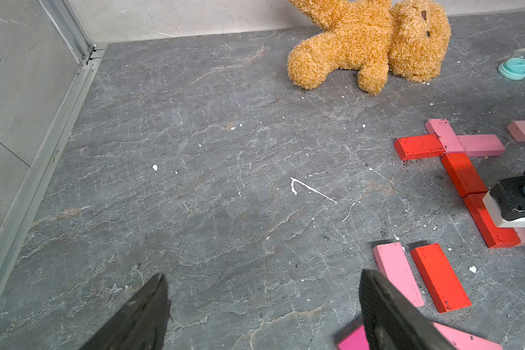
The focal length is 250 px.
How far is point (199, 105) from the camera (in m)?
0.440
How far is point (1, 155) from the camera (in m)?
0.379
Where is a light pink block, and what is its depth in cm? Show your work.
Position in the image: (437, 125)
Edges: (433, 119), (454, 152)
Span in the image = sqrt((454 - 433)**2 + (152 - 119)**2) = 39 px
True span ~ 5.8 cm
Distance from the camera = focal length * true span / span in the image = 250 * 5.8 / 39 = 37.2 cm
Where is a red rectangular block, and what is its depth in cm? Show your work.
Position in the image: (450, 298)
Edges: (425, 284), (453, 271)
Span in the image = sqrt((453 - 425)**2 + (284 - 271)**2) = 31 px
True span ~ 3.3 cm
Distance from the camera = focal length * true span / span in the image = 250 * 3.3 / 31 = 26.6 cm
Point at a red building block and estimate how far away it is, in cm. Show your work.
Position in the image: (422, 146)
Edges: (396, 149), (441, 144)
Span in the image = sqrt((441 - 396)**2 + (149 - 144)**2) = 45 px
True span ~ 6.6 cm
Distance from the camera = focal length * true span / span in the image = 250 * 6.6 / 45 = 36.7 cm
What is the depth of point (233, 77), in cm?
48.1
